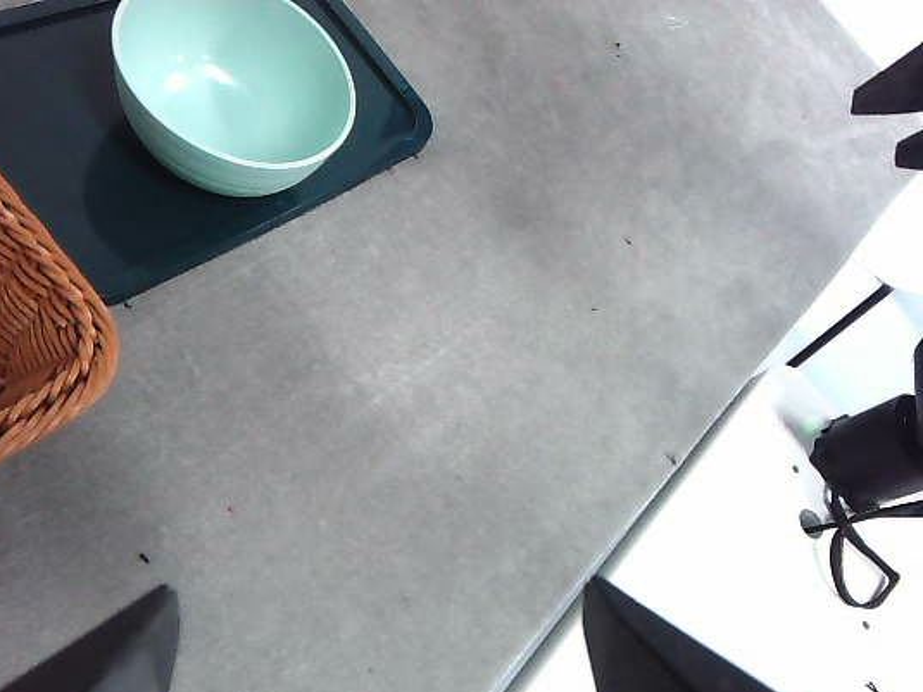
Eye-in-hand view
<question>Measured only along the gripper's pointing direction, how far away from the fingertips is the bowl seen at 235,87 (mm)? Leave out the unit.</question>
<answer>373</answer>
<question>How much should the hand move in the plane normal to the approach direction to point right at the bowl seen at 235,87 (mm)? Leave out the unit. Positive means right and down.</question>
<answer>[-84, -89]</answer>
